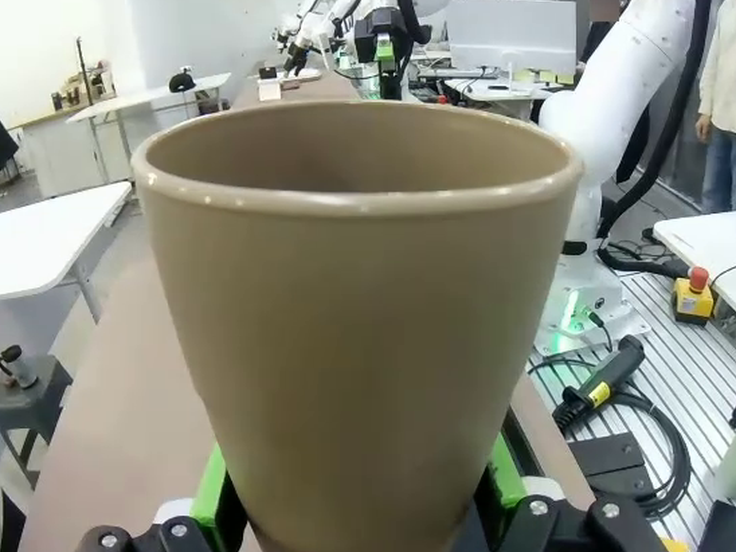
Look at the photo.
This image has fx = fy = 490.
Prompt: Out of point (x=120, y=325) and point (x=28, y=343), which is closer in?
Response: point (x=120, y=325)

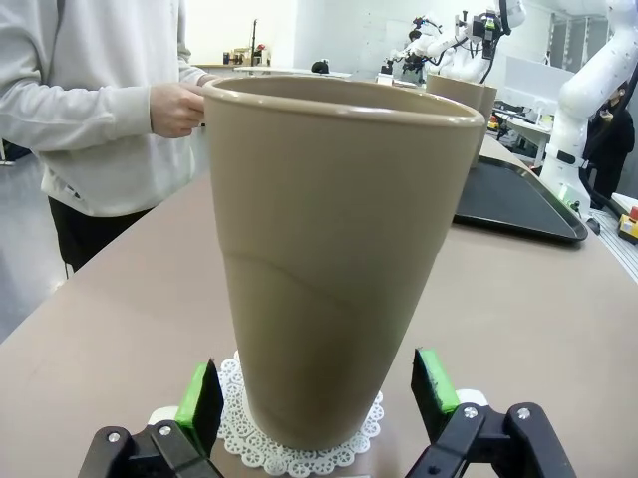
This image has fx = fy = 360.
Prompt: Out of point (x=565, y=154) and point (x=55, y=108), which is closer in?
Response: point (x=55, y=108)

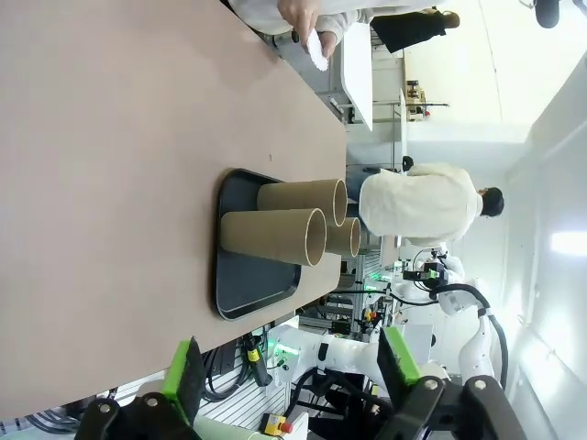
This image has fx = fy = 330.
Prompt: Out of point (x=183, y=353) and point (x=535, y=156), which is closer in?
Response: point (x=183, y=353)

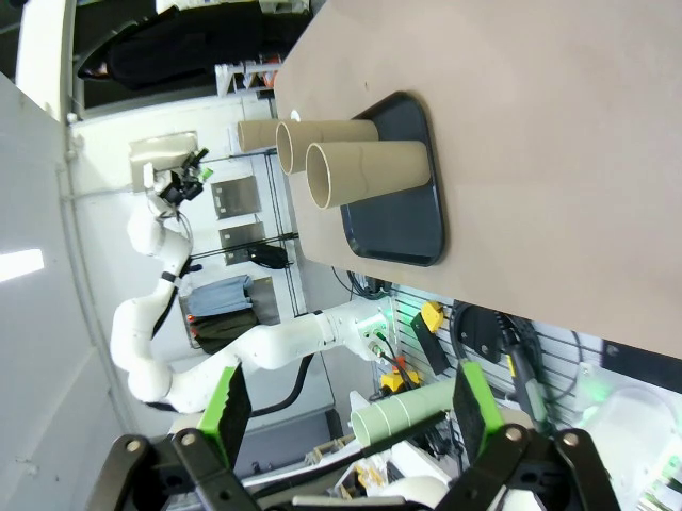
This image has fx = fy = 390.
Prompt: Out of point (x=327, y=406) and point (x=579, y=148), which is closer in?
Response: point (x=579, y=148)

